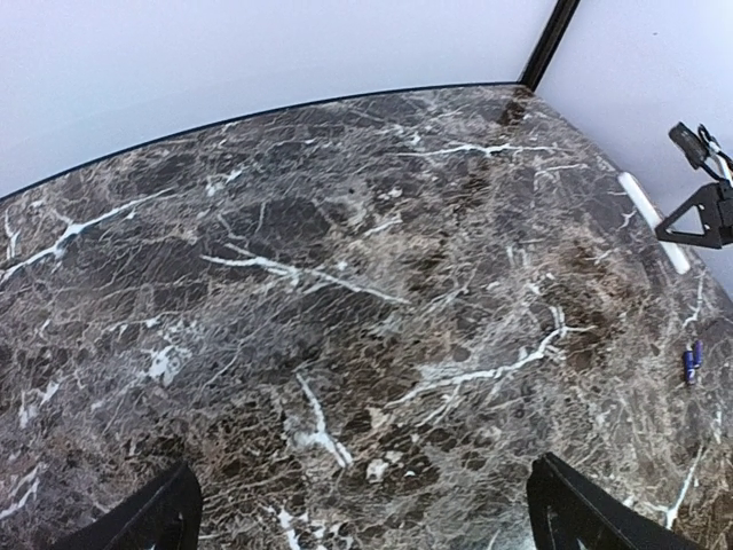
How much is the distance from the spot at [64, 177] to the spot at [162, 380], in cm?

The distance of the spot at [64, 177] from the spot at [162, 380] is about 25.3 cm.

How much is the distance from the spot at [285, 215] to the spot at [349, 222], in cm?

The distance of the spot at [285, 215] from the spot at [349, 222] is about 5.7 cm.

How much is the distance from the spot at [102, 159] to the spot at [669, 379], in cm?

The distance of the spot at [102, 159] from the spot at [669, 379] is about 64.2 cm.

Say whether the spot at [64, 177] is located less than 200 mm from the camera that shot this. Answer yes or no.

No

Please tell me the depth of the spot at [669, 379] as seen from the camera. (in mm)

In this image, the depth of the spot at [669, 379] is roughly 318 mm.

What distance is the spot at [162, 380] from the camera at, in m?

Along the camera's viewing axis, the spot at [162, 380] is 0.237 m out.

